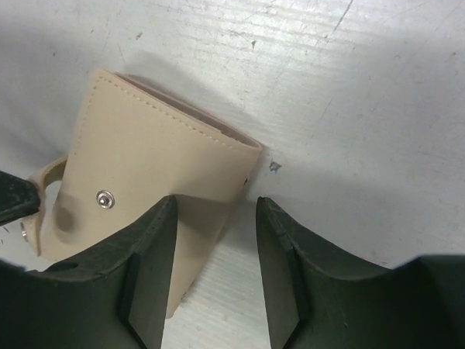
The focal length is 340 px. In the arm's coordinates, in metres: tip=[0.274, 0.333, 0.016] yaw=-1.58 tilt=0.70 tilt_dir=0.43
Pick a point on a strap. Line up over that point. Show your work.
Strap: pixel (50, 174)
Spot straight below the gripper: (216, 203)
Offset right in the picture ≈ -0.080 m
Offset up in the picture ≈ 0.010 m
Picture right, in the arm's axes = (cos(yaw), sin(yaw)) = (cos(-1.58), sin(-1.58)) = (-0.009, -1.000)
Picture up, in the arm's axes = (-sin(yaw), cos(yaw)) = (1.000, -0.009)
Move = offset right * picture right + offset up * picture up = -0.080 * (-0.009, -1.000) + 0.010 * (1.000, -0.009) = (0.011, 0.080) m
Goal = tip + move = (0.274, 0.333) + (0.011, 0.080) = (0.285, 0.413) m
Distance to move = sqrt(0.011^2 + 0.080^2) = 0.081 m
Lined up to begin with (within 0.02 m)? 0.081 >= 0.02, so no
